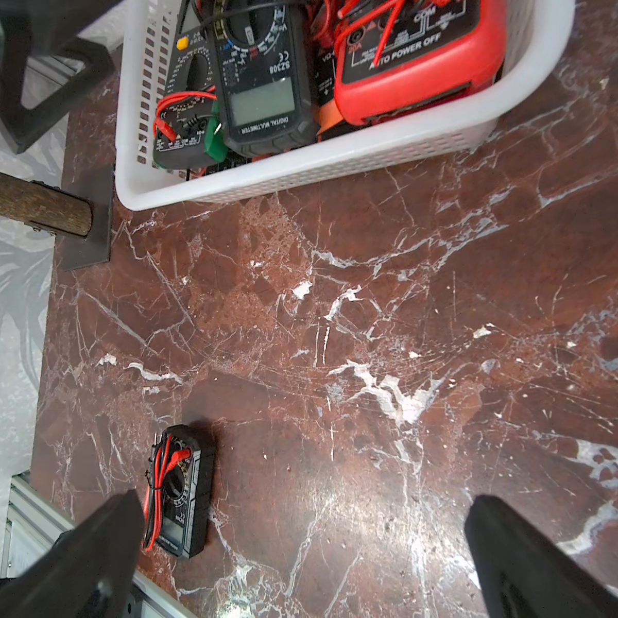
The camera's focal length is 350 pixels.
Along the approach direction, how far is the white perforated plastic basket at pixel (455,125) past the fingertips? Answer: I'd say 12.7 cm.
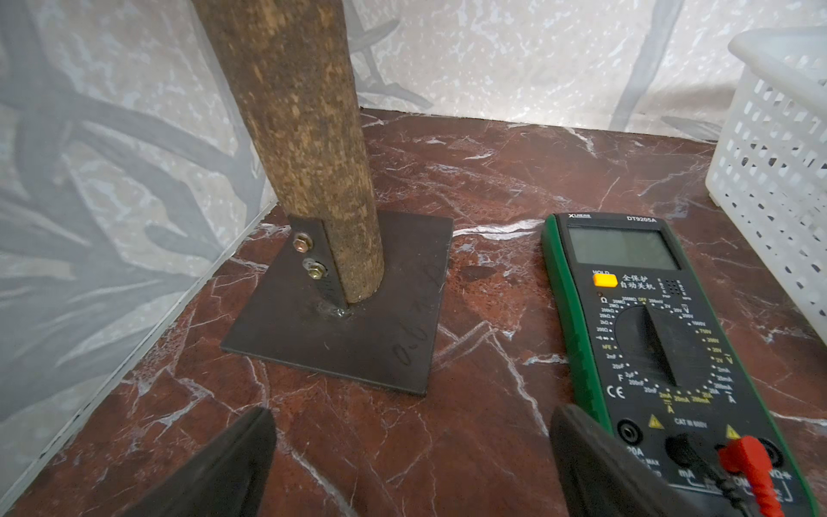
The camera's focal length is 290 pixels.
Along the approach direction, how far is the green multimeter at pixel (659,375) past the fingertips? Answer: I'd say 4.3 cm.
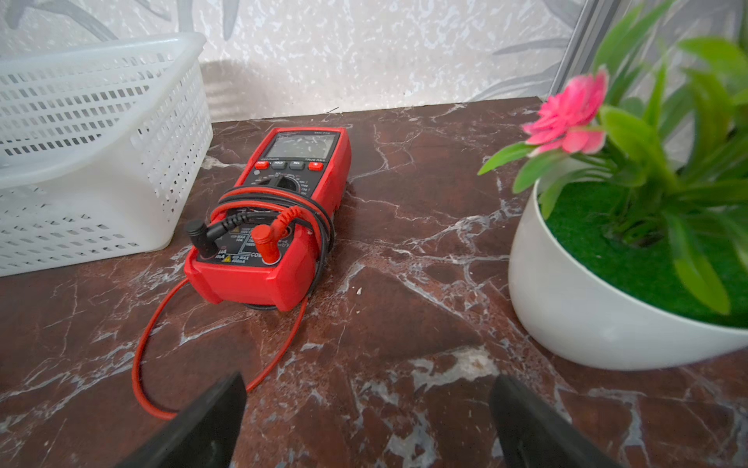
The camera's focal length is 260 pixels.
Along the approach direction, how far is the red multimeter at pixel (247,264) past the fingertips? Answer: I'd say 6.8 cm.
